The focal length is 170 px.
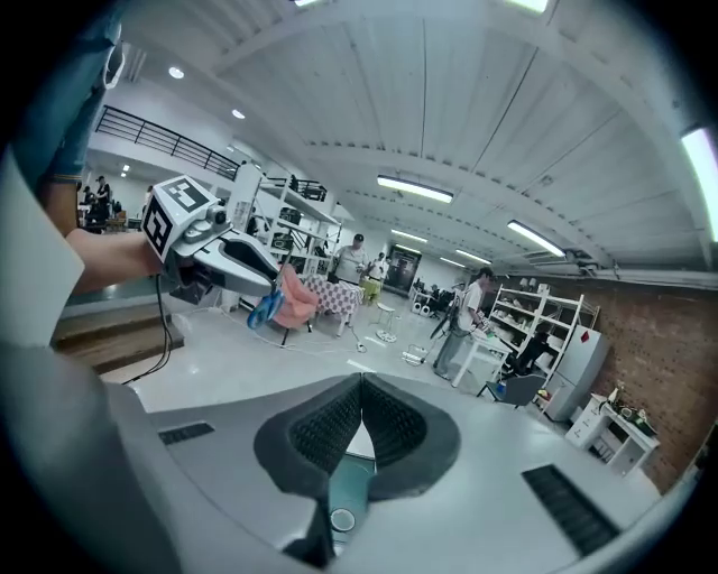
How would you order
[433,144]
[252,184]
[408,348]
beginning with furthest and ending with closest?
[252,184], [408,348], [433,144]

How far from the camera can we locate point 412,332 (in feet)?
18.786

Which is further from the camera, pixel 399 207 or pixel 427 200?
pixel 399 207

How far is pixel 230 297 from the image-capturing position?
3.170m

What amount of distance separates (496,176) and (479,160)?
1.799ft

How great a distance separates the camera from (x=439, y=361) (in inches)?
134.94

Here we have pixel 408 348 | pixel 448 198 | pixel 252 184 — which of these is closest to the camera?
pixel 448 198

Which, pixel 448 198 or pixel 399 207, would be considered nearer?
pixel 448 198

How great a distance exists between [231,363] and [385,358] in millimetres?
2944

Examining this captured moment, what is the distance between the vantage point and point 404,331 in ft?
18.398

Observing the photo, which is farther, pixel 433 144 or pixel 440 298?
pixel 440 298

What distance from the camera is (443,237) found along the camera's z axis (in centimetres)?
739.1

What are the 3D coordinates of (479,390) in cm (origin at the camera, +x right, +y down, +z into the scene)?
(275.2, 235.6, 302.0)

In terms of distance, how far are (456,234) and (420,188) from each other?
4.329 m

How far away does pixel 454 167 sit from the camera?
112.84 inches

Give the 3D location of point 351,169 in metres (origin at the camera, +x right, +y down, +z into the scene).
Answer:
(-0.226, -3.524, 4.421)

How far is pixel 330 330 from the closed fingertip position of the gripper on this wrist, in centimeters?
419.3

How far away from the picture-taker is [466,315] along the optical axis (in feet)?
9.883

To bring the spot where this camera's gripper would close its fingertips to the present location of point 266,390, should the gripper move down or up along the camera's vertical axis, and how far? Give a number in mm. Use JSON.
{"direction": "down", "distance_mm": 1292}

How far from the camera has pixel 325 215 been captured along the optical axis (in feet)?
15.426

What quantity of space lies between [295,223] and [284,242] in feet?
1.992

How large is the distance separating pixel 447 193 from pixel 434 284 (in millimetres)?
5175

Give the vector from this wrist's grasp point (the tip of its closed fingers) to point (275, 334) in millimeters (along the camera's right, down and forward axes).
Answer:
(-1680, 889, 3021)

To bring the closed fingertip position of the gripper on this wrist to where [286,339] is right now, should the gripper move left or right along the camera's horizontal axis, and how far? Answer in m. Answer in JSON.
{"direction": "left", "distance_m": 1.434}

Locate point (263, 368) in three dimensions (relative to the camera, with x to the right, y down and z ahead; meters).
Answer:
(-1.438, 1.204, 2.185)

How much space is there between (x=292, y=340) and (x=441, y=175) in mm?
4674

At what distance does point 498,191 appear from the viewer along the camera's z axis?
272.7cm
